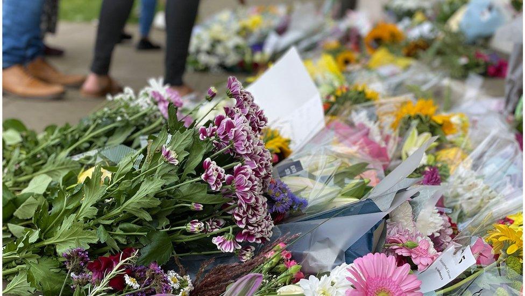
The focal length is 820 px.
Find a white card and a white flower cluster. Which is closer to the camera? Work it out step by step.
White card: at (290, 99), depth ~ 147.1 cm
White flower cluster: at (322, 283), depth ~ 103.3 cm
Compare the depths: 103.3 < 147.1
Closer to the camera: white flower cluster
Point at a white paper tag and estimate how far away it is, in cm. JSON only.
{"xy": [446, 268], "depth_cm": 106.3}
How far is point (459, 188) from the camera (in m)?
1.303
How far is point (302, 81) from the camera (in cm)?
146.6
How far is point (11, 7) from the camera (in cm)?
184.8
